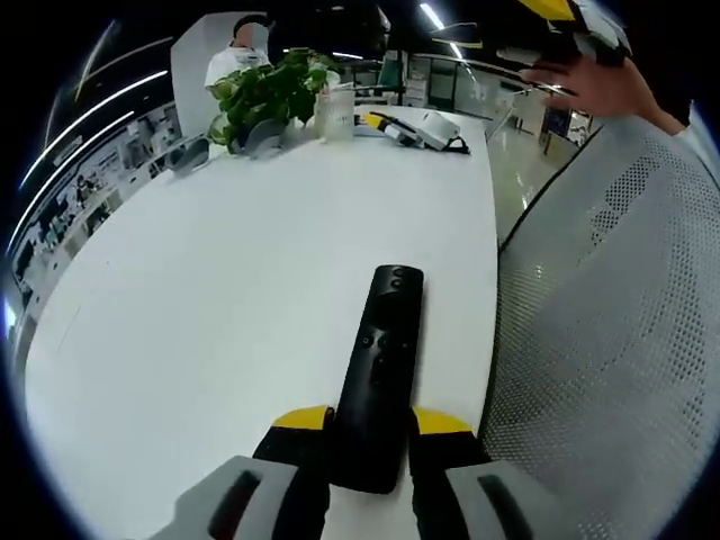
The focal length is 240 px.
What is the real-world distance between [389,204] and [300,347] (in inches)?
7.54

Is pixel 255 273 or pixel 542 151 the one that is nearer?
pixel 255 273

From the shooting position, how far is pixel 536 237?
6.71 inches

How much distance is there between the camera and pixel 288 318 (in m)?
0.161

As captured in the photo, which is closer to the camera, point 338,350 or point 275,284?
point 338,350

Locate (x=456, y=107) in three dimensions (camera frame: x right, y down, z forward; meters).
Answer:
(1.870, -4.069, 3.942)

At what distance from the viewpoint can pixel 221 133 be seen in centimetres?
42.0

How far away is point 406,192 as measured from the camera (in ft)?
0.931

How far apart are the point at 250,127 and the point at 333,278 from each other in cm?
51.6

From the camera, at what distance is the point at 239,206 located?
0.278 meters

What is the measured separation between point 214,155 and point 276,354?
758mm

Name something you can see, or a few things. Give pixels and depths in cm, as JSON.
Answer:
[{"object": "slim black remote", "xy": [380, 366], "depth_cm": 11.2}]

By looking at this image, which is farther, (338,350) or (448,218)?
(448,218)

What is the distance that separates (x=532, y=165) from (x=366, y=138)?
152.42 inches

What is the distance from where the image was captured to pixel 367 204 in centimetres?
26.4

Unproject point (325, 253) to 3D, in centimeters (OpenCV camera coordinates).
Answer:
(-4.2, -3.1, 20.6)

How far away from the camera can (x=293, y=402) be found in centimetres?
12.2

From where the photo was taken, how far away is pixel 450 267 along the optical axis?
0.194 m
